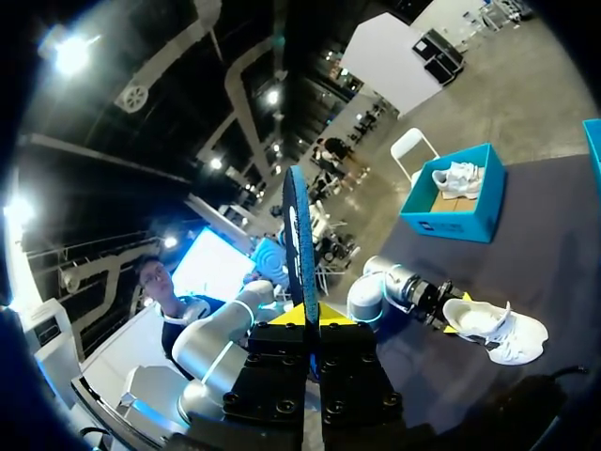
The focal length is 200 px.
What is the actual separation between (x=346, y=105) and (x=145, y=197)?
23.852 ft

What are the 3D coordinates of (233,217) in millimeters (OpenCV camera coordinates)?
(-2838, -478, 6585)

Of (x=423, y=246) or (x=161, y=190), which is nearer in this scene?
(x=423, y=246)

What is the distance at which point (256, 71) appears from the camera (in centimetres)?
431.1

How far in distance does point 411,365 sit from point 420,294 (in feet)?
0.733

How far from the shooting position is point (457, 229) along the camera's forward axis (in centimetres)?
50.4

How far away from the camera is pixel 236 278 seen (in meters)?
1.766

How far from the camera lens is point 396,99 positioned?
4.669 metres

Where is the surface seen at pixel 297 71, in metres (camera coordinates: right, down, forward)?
(-0.595, -5.737, 5.420)

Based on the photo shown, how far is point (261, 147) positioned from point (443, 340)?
787.8 centimetres

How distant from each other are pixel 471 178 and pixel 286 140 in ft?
25.197

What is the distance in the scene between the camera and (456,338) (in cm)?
35.3

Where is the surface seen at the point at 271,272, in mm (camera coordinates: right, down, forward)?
(-714, 699, 3280)

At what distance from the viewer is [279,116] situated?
21.920 ft

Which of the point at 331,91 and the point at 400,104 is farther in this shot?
the point at 331,91

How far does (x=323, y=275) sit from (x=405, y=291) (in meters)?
2.781

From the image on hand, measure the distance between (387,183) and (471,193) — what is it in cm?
319.7

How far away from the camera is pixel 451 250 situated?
0.555 metres

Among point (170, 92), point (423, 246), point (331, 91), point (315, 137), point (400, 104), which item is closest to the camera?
point (423, 246)

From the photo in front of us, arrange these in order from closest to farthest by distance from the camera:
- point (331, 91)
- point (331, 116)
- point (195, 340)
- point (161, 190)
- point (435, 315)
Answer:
1. point (195, 340)
2. point (435, 315)
3. point (161, 190)
4. point (331, 91)
5. point (331, 116)

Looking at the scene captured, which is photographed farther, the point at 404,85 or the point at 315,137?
the point at 315,137

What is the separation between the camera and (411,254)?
0.741m

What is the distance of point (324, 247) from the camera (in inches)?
145.45
